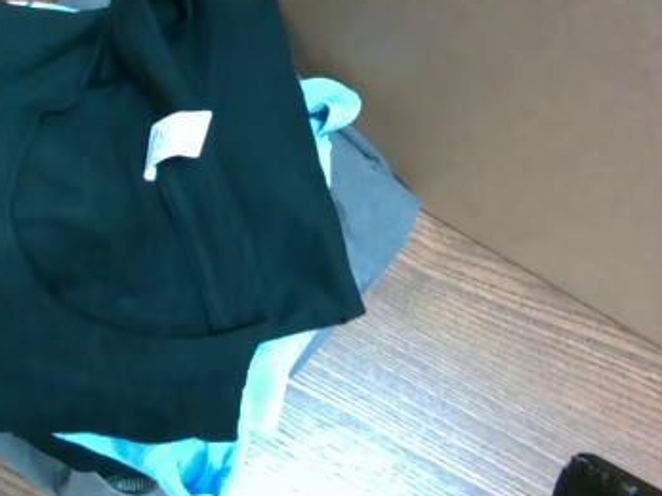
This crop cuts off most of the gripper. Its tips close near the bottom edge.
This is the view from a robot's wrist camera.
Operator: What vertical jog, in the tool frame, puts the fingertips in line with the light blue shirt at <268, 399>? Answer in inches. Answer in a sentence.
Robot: In gripper coordinates, the vertical correction needed to align with the light blue shirt at <268, 399> is 4.9 inches down.
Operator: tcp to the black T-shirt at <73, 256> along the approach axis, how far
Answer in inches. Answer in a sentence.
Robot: In the gripper's forward direction, the gap from the tips to the black T-shirt at <73, 256> measures 6.6 inches.
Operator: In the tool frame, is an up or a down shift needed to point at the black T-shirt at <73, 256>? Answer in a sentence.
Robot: To aim directly at the black T-shirt at <73, 256>, the end effector must shift, in its own frame, down.
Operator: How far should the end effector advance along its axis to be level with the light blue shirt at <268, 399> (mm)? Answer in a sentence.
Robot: The light blue shirt at <268, 399> lies ahead of the gripper tips, along the gripper axis, by 171 millimeters.
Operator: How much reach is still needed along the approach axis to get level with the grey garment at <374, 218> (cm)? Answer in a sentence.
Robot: The axial distance from the jaws to the grey garment at <374, 218> is 31.4 centimeters.
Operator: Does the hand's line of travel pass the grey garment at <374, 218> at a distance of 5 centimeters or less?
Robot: nope
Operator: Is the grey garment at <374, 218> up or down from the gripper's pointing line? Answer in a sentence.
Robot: In the end effector's frame, pointing straight at the grey garment at <374, 218> requires the gripper to move down.
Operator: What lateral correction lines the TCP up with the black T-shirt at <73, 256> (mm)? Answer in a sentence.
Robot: The arm's lateral step to align the jaws with the black T-shirt at <73, 256> is 82 millimeters left.
